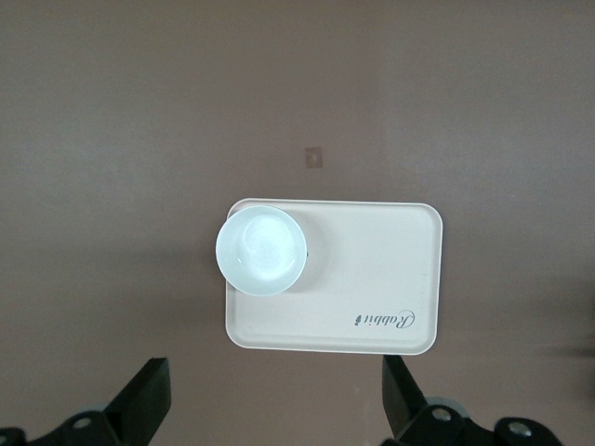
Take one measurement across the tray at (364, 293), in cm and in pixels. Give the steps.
Physical span ≈ 22.0 cm
Edges: (331, 351), (335, 202)
Apparent span = √((335 - 331)² + (351 - 202)²) = 149 px
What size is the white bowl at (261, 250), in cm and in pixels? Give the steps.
Physical span ≈ 12.2 cm
Edges: (261, 205), (261, 295)
Apparent span = 295 - 205 = 90 px
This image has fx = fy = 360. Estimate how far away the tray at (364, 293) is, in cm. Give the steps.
Depth = focal length · physical span / apparent span = 360 · 22.0 / 149 = 53.2 cm
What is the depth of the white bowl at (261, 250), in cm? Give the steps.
Depth = focal length · physical span / apparent span = 360 · 12.2 / 90 = 48.8 cm
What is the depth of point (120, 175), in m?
0.526
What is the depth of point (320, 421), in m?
0.540
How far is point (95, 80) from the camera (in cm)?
51.8
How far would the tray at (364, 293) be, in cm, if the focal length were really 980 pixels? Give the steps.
Depth = focal length · physical span / apparent span = 980 · 22.0 / 149 = 144.7 cm
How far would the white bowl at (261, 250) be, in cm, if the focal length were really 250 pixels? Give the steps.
Depth = focal length · physical span / apparent span = 250 · 12.2 / 90 = 33.9 cm
